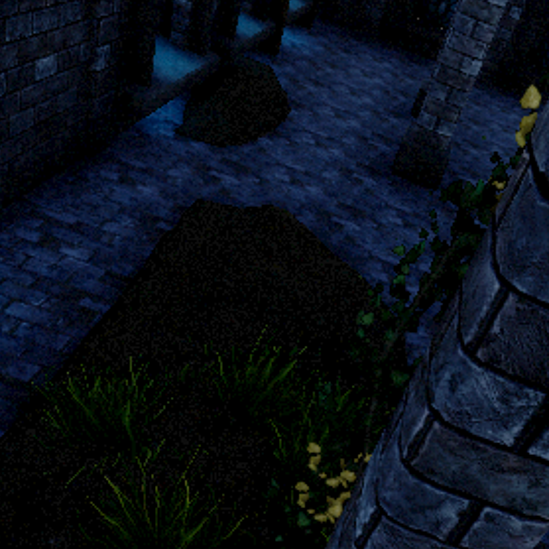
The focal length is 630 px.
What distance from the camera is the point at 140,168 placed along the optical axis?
24.3 feet

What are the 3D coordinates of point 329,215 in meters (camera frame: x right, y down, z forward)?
(0.70, -0.64, 7.64)

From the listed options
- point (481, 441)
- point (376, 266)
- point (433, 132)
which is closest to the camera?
point (481, 441)

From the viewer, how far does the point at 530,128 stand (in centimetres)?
172

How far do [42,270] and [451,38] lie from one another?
230 inches

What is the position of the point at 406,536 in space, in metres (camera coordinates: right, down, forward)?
(0.38, 0.75, 1.68)

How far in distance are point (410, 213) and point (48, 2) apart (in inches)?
179

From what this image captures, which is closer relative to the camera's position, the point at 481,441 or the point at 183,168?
the point at 481,441

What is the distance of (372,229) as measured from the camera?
7639mm

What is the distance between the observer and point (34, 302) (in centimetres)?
509

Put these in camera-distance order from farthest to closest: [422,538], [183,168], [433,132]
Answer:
1. [433,132]
2. [183,168]
3. [422,538]

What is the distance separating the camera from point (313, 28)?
15.2m

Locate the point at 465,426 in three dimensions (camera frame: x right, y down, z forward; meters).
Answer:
(0.47, 0.37, 1.46)

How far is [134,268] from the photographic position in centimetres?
578

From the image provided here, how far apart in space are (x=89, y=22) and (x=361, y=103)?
19.9 feet

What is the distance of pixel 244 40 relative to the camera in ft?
34.3

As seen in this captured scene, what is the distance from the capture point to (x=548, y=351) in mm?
1311

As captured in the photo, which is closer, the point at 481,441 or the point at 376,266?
the point at 481,441

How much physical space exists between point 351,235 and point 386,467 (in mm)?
5753

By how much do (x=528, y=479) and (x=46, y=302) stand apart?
4349 mm

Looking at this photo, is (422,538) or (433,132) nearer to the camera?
(422,538)

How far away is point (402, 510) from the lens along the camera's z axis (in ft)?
5.41

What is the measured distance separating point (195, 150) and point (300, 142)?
178 cm
